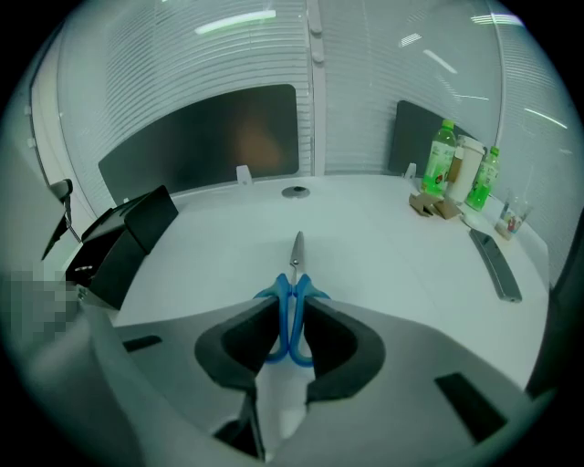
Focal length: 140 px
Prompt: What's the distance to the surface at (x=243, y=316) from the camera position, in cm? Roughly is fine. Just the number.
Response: 7

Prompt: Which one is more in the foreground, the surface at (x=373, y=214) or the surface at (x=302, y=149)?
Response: surface at (x=373, y=214)

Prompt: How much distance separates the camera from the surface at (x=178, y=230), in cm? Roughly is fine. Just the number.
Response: 24

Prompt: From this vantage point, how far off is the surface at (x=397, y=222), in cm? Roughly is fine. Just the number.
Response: 21

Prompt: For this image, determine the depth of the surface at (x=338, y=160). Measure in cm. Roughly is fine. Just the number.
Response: 39

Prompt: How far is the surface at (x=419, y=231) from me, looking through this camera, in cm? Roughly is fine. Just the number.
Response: 19

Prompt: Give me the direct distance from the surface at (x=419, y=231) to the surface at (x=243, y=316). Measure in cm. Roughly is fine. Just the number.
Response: 28

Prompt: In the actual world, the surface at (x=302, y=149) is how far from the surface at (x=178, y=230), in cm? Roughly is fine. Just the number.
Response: 37

